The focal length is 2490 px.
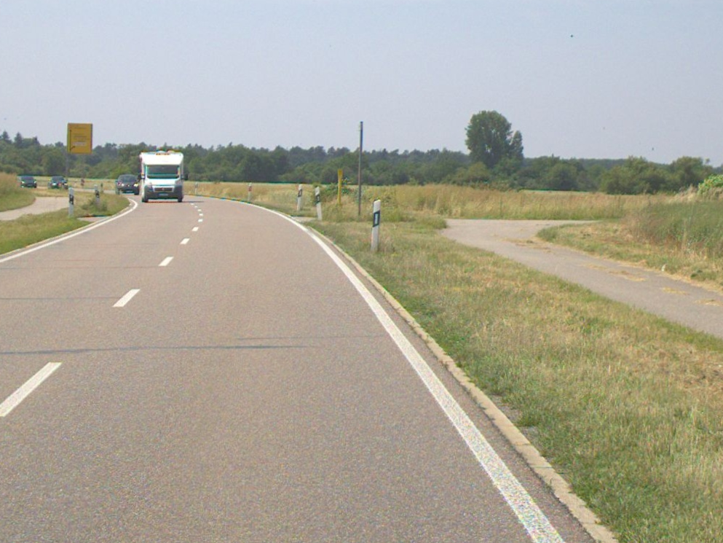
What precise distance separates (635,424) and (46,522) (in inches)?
178

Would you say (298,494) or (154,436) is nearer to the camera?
(298,494)

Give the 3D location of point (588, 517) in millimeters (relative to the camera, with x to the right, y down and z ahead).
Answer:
(1003, 1081, 11091)

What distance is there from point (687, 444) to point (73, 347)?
8865 millimetres

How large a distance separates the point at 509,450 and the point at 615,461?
1.04 metres

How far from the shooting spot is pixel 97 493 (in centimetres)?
1164

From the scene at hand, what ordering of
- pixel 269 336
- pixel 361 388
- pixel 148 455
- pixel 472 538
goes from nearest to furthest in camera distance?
pixel 472 538, pixel 148 455, pixel 361 388, pixel 269 336

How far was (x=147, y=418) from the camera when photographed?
15.0m

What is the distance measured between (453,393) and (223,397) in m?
1.55

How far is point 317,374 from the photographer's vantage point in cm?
1806

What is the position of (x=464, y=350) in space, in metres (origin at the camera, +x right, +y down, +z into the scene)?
(0.86, 0.65, 20.80)

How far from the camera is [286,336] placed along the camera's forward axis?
22035mm

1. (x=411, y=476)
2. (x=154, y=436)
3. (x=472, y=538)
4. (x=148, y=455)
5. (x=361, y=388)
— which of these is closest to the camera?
(x=472, y=538)

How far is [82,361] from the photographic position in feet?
62.5

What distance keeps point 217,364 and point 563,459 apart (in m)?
6.15

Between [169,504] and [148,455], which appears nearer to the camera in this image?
[169,504]

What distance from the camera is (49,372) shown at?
18.2 metres

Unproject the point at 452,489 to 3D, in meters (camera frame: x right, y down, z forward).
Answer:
(0.43, 1.02, 11.76)

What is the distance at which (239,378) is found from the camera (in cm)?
1760

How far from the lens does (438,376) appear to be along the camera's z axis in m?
18.1

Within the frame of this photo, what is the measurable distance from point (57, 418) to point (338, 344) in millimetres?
6231

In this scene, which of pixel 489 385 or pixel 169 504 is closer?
pixel 169 504

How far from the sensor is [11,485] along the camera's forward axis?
11874mm
